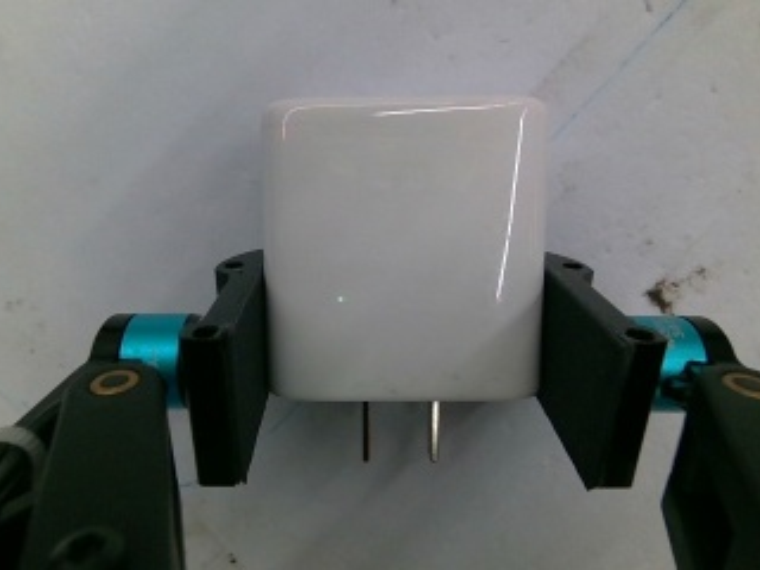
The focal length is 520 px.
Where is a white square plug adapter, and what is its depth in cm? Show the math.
Pixel: (404, 176)
Endpoints: (404, 100), (404, 400)
Apparent span = 400 - 100 = 300 px
Real span ≈ 4.6 cm
Distance from the camera = focal length · real span / apparent span = 520 · 4.6 / 300 = 8.0 cm
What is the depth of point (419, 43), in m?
0.104
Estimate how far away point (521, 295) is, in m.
0.079
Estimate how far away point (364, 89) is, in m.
0.105
